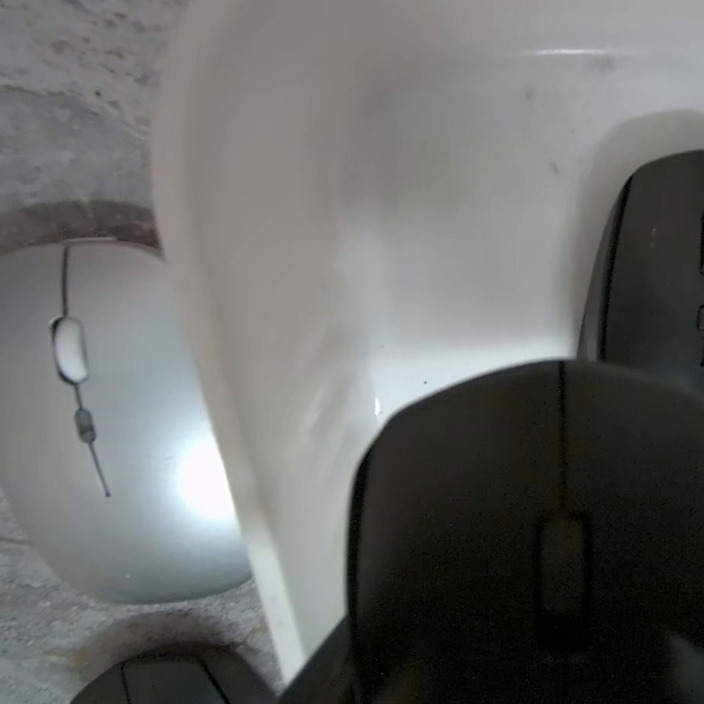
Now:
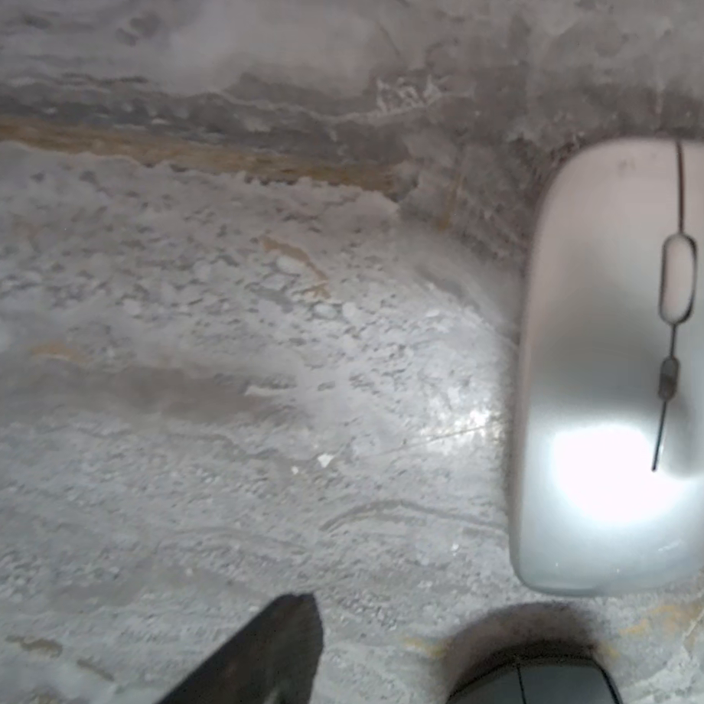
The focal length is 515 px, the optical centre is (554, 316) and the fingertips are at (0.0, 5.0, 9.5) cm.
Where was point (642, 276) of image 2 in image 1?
[42, 351]
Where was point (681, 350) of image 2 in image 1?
[88, 402]
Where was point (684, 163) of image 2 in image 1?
[68, 262]
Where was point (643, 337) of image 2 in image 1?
[57, 396]
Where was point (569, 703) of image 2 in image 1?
[172, 694]
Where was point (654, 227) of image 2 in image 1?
[45, 314]
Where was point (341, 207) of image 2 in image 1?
out of view
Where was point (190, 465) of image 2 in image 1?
out of view
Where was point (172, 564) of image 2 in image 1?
out of view
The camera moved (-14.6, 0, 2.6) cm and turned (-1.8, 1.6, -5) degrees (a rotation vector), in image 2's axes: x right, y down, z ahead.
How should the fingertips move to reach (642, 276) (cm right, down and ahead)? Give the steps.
Same point in image 1: (42, 351)
Lens distortion: small
Corrected for the turn = (42, 351) rotated by (1.8, -1.6, 5) degrees = (12, 289)
Parallax in x = 12 - 642 = -630 px
Pixels from centre = 12 - 554 = -542 px
Depth = (focal length * move right - pixels from centre * move ahead) / parallax = (515 * (-14.6) - (-542) * 2.6) / (-630) = (-7519 - (-1409.2)) / (-630) = -6109.8 / (-630) = 9.7 cm
Right of the camera = (x - centre x) * depth / focal length = (642 - 554) * 9.7 / 515 = 1.7 cm
Down from the camera = (y - centre y) * depth / focal length = (276 - 316) * 9.7 / 515 = -0.8 cm
Offset = (right, down, depth) - fingertips = (1.7, -0.8, 9.7) - (0.0, 5.0, 9.5) = (1.7, -5.8, 0.2) cm
Between the fingers? no
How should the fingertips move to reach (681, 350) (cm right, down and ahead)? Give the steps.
Same point in image 1: (88, 402)
Lens distortion: small
Corrected for the turn = (88, 402) rotated by (1.8, -1.6, 5) degrees = (58, 345)
Parallax in x = 58 - 681 = -623 px
Pixels from centre = 58 - 554 = -496 px
Depth = (focal length * move right - pixels from centre * move ahead) / parallax = (515 * (-14.6) - (-496) * 2.6) / (-623) = (-7519 - (-1289.6)) / (-623) = -6229.4 / (-623) = 10.0 cm
Right of the camera = (x - centre x) * depth / focal length = (681 - 554) * 10.0 / 515 = 2.5 cm
Down from the camera = (y - centre y) * depth / focal length = (350 - 316) * 10.0 / 515 = 0.7 cm
Offset = (right, down, depth) - fingertips = (2.5, 0.7, 10.0) - (0.0, 5.0, 9.5) = (2.5, -4.3, 0.5) cm
Between the fingers? no
